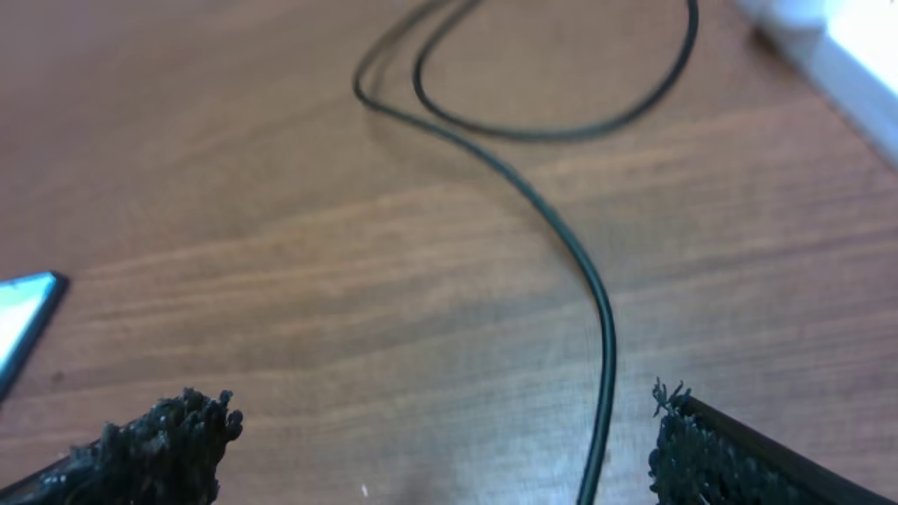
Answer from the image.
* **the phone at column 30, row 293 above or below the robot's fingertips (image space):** above
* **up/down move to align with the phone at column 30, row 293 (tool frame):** down 70 mm
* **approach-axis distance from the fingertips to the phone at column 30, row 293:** 170 mm
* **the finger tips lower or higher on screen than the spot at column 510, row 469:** higher
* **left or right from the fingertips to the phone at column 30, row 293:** left
